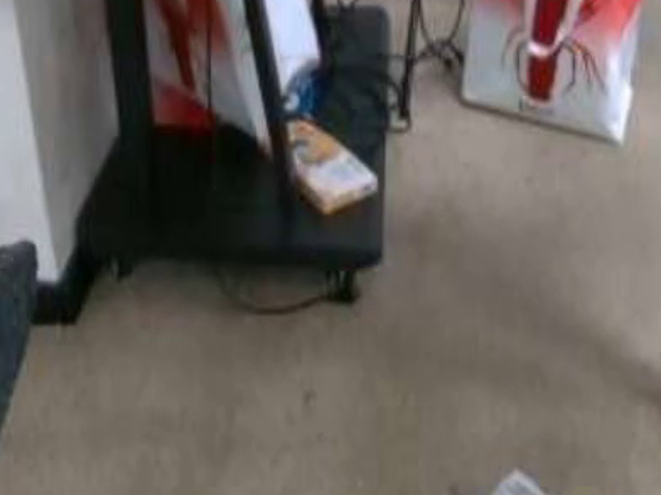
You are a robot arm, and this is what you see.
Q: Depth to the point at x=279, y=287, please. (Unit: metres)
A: 1.129 metres or so.
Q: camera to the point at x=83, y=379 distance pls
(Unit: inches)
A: The depth is 39.3 inches.
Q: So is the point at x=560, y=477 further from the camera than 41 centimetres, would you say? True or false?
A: true
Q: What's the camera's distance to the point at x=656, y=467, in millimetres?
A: About 923 millimetres from the camera.
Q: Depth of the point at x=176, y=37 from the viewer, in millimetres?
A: Looks like 1155 millimetres.
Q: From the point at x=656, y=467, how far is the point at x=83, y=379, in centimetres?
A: 67.1 centimetres or so.
